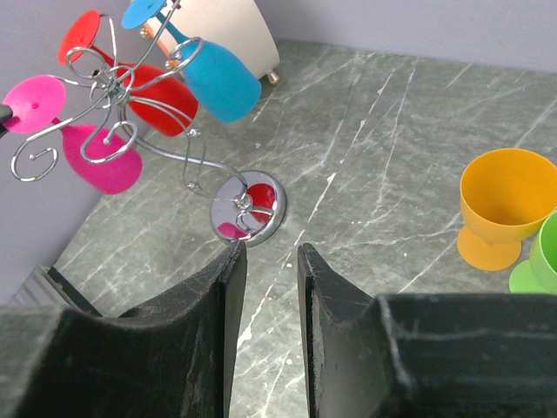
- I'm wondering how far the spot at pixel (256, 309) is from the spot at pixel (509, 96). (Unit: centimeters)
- 51.9 centimetres
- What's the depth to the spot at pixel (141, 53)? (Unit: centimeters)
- 79.5 centimetres
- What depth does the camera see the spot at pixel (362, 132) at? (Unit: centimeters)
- 60.2 centimetres
